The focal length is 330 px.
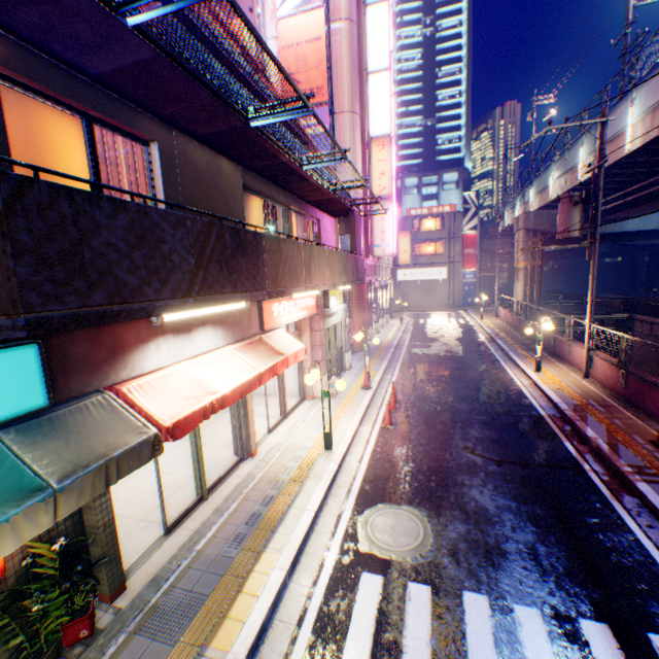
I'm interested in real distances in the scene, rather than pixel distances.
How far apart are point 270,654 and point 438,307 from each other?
41.7m

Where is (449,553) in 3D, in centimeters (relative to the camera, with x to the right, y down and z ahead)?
(205, 382, 562)

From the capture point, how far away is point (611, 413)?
10125mm

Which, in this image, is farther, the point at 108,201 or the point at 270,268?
the point at 270,268

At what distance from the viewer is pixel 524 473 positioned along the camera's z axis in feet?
25.3

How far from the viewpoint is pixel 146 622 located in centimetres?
450

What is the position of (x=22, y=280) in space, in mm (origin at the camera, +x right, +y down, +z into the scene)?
(-2339, -372, 2508)

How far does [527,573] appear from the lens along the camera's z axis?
17.0 feet

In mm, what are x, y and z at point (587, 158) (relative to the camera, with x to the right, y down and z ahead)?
(14323, -9520, 18297)

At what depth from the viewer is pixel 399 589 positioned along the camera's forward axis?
5020mm

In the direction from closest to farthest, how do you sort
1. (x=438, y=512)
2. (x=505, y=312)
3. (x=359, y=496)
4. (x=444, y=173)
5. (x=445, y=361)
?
(x=438, y=512) < (x=359, y=496) < (x=445, y=361) < (x=505, y=312) < (x=444, y=173)

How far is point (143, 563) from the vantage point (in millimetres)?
5457

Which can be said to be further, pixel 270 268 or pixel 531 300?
pixel 531 300

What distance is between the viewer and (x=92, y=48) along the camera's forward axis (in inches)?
151

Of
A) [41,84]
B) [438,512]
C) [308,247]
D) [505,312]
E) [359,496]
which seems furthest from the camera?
[505,312]

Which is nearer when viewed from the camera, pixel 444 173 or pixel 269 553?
pixel 269 553

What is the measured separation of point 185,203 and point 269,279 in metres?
2.03

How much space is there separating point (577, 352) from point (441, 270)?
2848 cm

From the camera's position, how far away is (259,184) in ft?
28.6

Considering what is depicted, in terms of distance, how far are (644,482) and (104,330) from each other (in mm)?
10338

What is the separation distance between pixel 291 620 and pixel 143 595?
223 cm

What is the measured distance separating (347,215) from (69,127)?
11.6 meters

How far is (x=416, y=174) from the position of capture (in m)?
66.2
